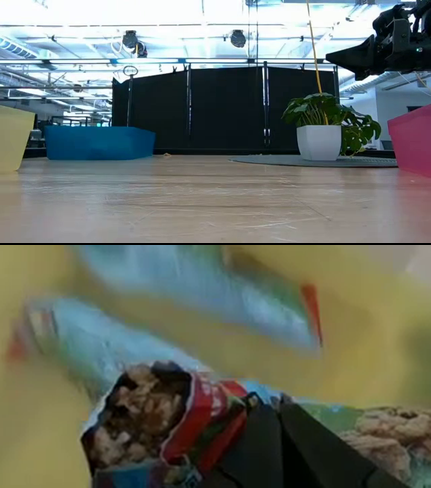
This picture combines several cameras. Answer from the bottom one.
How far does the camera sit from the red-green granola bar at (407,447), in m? roughly 0.123 m
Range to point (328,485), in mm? roughly 71 mm
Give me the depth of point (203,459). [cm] roughly 10.4 cm
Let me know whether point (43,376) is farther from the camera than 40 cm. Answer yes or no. no
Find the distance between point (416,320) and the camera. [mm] roughly 266 mm
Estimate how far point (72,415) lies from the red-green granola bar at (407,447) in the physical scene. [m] roughly 0.172 m
